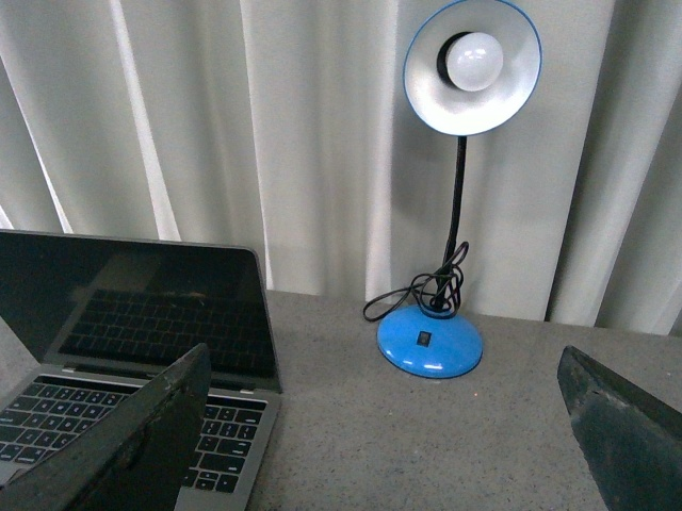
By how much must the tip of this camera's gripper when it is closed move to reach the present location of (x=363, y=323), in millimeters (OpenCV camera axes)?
(24, 66, 503)

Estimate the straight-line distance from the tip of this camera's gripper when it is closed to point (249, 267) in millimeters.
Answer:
274

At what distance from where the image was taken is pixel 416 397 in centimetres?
48.4

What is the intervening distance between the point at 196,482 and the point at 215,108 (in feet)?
1.51

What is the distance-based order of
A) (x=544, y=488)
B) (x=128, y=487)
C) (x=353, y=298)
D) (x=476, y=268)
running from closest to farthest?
1. (x=128, y=487)
2. (x=544, y=488)
3. (x=476, y=268)
4. (x=353, y=298)

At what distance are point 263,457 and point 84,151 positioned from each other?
1.670 ft

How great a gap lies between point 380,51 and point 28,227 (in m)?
0.64

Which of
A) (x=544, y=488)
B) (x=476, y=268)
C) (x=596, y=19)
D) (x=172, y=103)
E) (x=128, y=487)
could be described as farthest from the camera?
(x=476, y=268)

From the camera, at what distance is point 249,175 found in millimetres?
631

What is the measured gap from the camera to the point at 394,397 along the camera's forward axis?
1.584 feet

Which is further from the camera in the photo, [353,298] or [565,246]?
[353,298]

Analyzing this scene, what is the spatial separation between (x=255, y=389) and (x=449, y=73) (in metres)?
0.38

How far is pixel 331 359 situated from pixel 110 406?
25.4 centimetres

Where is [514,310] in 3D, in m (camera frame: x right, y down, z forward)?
(0.251, 0.072, 0.616)

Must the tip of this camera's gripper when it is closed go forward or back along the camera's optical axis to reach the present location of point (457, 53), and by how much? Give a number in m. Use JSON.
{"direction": "forward", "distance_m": 0.268}

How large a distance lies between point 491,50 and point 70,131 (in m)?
0.57

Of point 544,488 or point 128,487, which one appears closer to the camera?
point 128,487

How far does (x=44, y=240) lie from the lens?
0.36m

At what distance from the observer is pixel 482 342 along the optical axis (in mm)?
557

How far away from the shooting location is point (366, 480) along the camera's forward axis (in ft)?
1.29

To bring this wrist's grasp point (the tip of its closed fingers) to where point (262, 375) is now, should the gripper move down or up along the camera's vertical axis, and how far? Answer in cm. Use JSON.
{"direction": "down", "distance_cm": 10.1}

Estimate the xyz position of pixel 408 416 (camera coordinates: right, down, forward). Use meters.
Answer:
(0.073, 0.169, 0.459)

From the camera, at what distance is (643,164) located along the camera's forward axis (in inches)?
18.99

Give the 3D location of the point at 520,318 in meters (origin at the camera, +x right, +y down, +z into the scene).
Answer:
(0.261, 0.085, 0.618)

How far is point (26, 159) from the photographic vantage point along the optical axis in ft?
2.12

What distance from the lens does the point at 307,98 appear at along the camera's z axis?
1.726 feet
